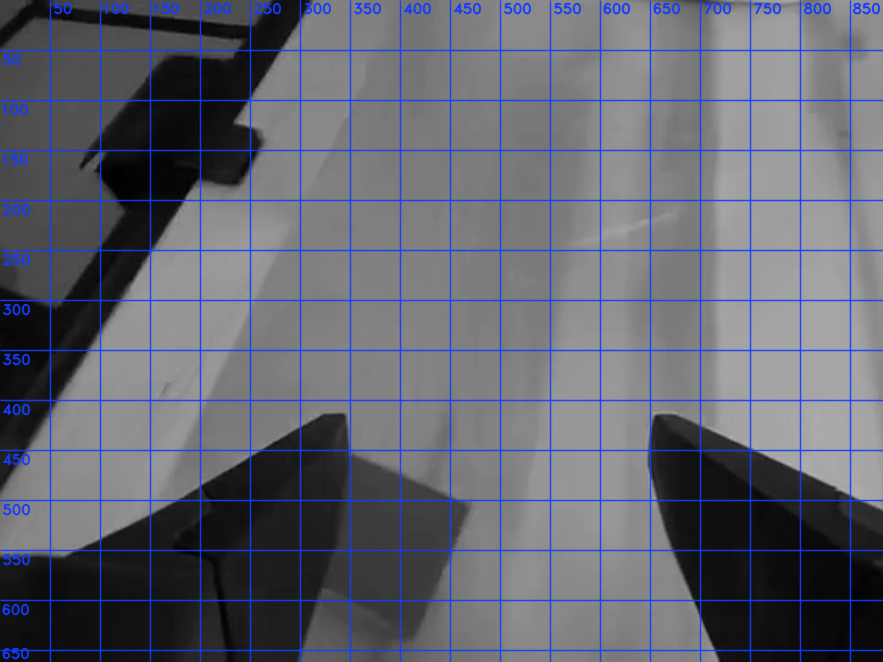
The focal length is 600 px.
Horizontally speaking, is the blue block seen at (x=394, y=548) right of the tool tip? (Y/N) N
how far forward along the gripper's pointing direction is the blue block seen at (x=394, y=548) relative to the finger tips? Approximately 0.2 in
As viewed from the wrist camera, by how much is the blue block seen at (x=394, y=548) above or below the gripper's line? Down: 1.2 in
